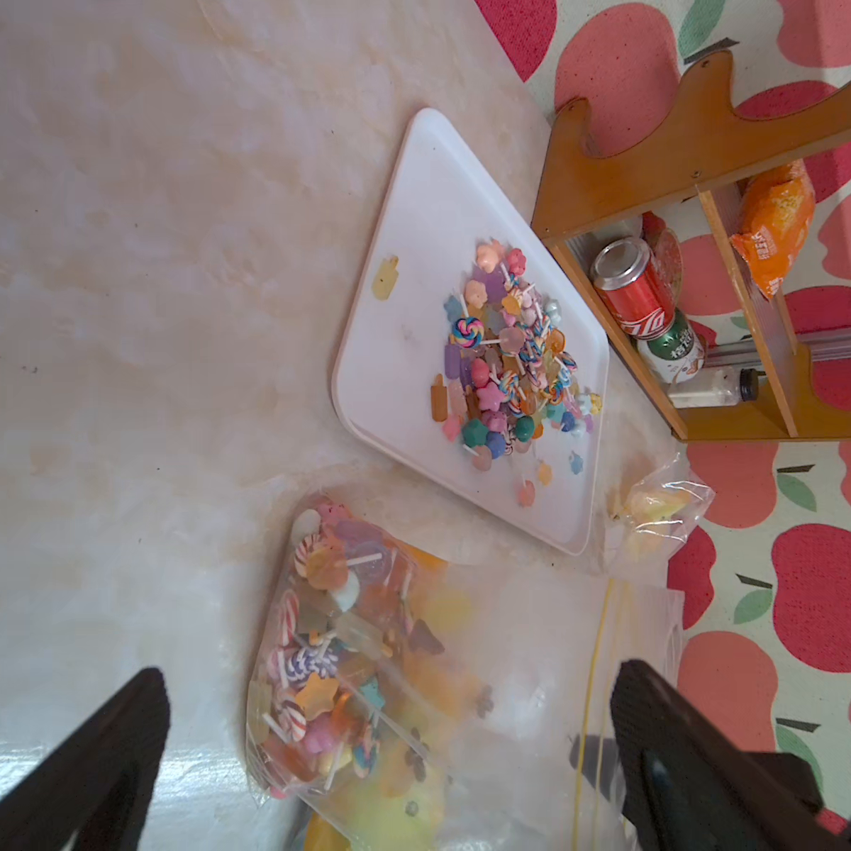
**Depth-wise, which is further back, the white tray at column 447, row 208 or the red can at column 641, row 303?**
The red can

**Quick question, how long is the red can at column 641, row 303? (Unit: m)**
Around 0.122 m

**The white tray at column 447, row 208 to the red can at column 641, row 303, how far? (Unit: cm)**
Around 27.9 cm

